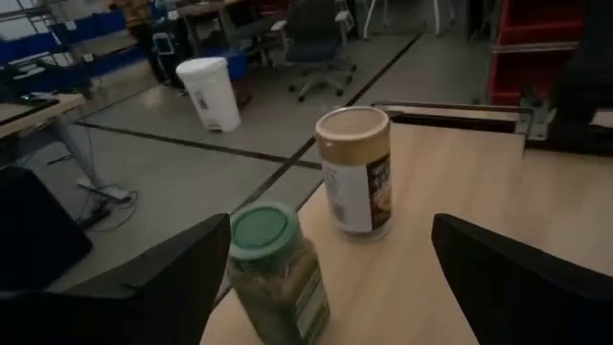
Q1. Please report the distance between the lens and the spot at pixel (530, 128). Report lengths in m. Round it.
A1. 0.6 m

Q2. Distance from the spot at pixel (530, 128) to the spot at pixel (126, 97), in m? Round it.
A2. 5.1 m

Q3. Which is nearer to us in this shot, the spot at pixel (83, 157) or the spot at pixel (329, 263)?
A3. the spot at pixel (329, 263)

Q4. How far is the spot at pixel (195, 115) away from the spot at pixel (140, 176), in m? Round it.
A4. 1.1 m

Q5. i need the depth for the spot at pixel (195, 115)
Report lengths in m. Round it.
A5. 3.4 m

Q6. In three-dimensional space, how far apart are the spot at pixel (83, 157) and the spot at pixel (325, 171), in m? Round it.
A6. 2.6 m

